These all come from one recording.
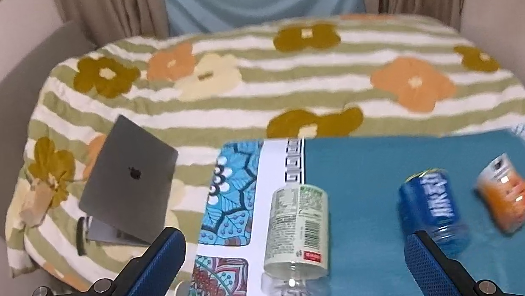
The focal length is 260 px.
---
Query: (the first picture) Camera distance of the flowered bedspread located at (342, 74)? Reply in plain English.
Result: In camera coordinates, the flowered bedspread located at (342, 74) has a depth of 79.3 centimetres.
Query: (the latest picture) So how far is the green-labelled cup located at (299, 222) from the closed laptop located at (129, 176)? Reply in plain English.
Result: A string stretched from the green-labelled cup located at (299, 222) to the closed laptop located at (129, 176) would measure 47.3 centimetres.
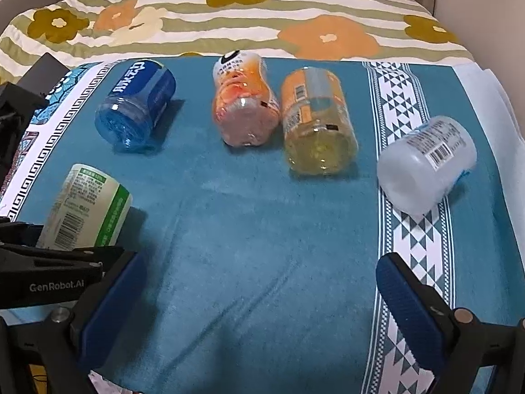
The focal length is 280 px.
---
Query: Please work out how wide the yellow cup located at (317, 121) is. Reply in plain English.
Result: The span of the yellow cup located at (317, 121) from edge to edge is 5.4 centimetres.
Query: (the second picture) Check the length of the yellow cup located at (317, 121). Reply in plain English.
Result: End to end, the yellow cup located at (317, 121) spans about 9.7 centimetres.
